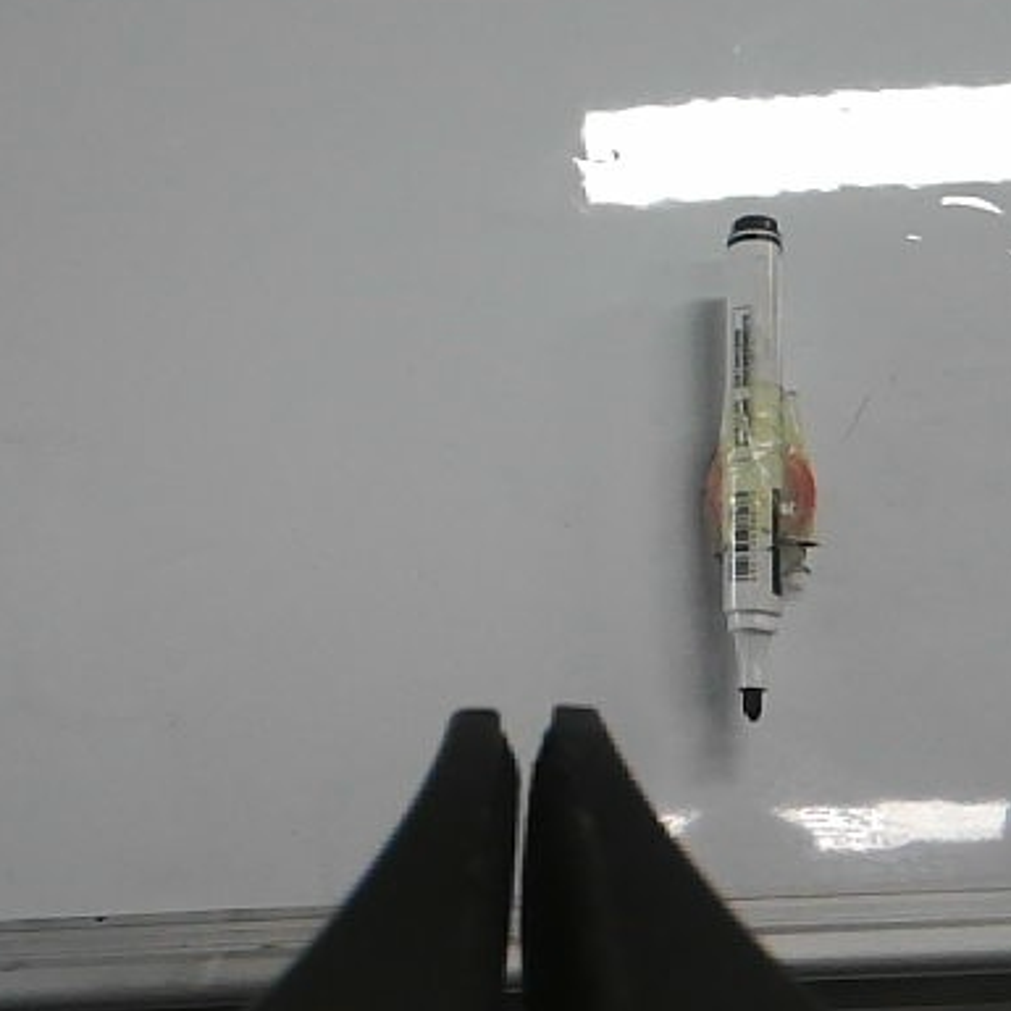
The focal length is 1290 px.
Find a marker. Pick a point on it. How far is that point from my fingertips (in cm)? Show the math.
Where the fingertips would meet: at (519, 801), depth ≈ 11.6 cm
Marker: at (760, 497), depth ≈ 33.3 cm
Ahead = object depth − fingertip depth = 33.3 − 11.6 = 21.7 cm
Right of the fingertips ≈ 6.1 cm
Down from the fingertips ≈ -1.6 cm
Distance = √(ahead² + right² + down²) = √(21.7² + 6.1² + (-1.6)²) = 22.6 cm
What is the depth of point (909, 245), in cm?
38.5
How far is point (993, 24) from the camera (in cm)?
41.2
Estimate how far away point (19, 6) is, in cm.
40.5
